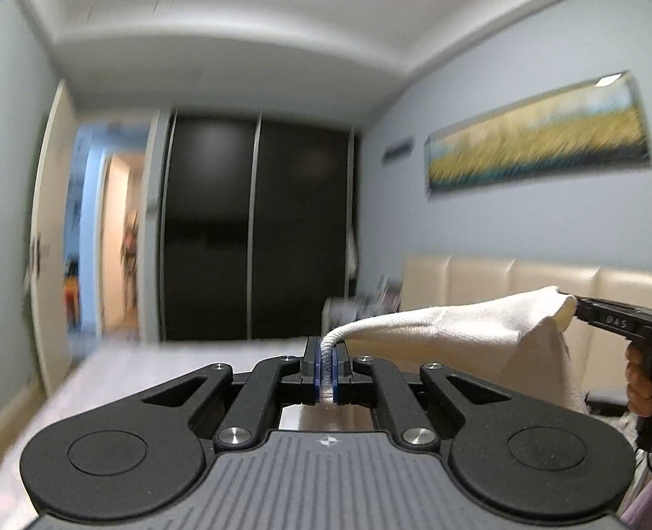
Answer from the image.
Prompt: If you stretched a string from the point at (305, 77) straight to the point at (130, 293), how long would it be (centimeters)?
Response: approximately 357.6 cm

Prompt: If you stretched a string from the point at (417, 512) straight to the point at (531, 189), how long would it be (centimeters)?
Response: approximately 167.3 cm

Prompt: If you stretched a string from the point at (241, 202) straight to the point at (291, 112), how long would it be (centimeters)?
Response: approximately 97.4 cm

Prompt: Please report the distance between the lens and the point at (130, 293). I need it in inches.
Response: approximately 149.4 in

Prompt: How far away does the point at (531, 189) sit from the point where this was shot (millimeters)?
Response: approximately 1302 mm

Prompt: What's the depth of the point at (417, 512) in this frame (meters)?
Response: approximately 0.039 m

